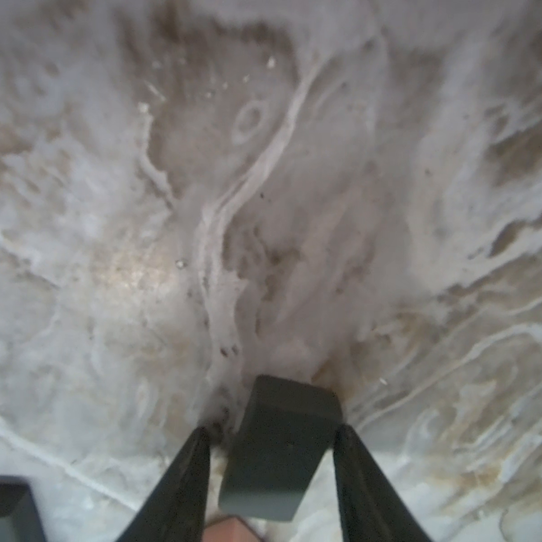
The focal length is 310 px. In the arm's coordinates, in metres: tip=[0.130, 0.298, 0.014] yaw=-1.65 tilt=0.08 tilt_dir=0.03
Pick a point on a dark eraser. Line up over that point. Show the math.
Dark eraser: at (278, 469)
Spot straight below the gripper: (276, 443)
Gap right in the picture ≈ 0.001 m
Gap up in the picture ≈ 0.001 m
Picture right, in the arm's axes = (cos(yaw), sin(yaw)) = (cos(-1.65), sin(-1.65)) = (-0.079, -0.997)
Picture up, in the arm's axes = (-sin(yaw), cos(yaw)) = (0.997, -0.079)
Move = gap right * picture right + gap up * picture up = 0.001 * (-0.079, -0.997) + 0.001 * (0.997, -0.079) = (0.001, -0.001) m
Target = tip + move = (0.130, 0.298) + (0.001, -0.001) = (0.131, 0.297) m
Length of the move = sqrt(0.001^2 + (-0.001)^2) = 0.001 m
Lined up already (within 0.02 m)? 0.001 < 0.02, so yes
